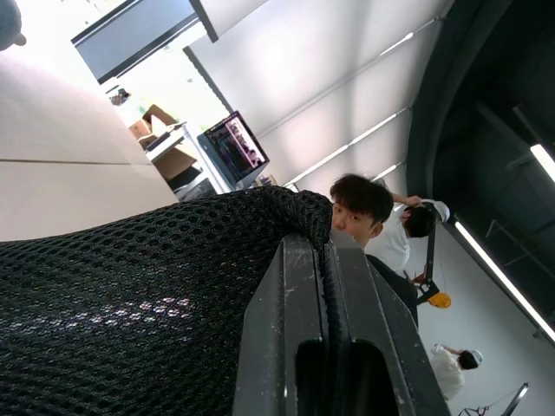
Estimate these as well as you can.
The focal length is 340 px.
extra camera distance point column 245, row 255 compared to point column 310, row 247 (cm): 2.5
measured depth of point column 168, row 380 (cm): 10.1
depth at point column 277, row 317 (cm): 6.5
point column 9, row 338 camera depth (cm): 11.2
depth at point column 127, row 250 (cm): 11.5
dist point column 168, row 380 to point column 277, row 317 (cm): 5.8
depth of point column 339, row 370 (cm): 6.2
spatial distance point column 339, row 370 to point column 245, row 255 (cm): 5.3
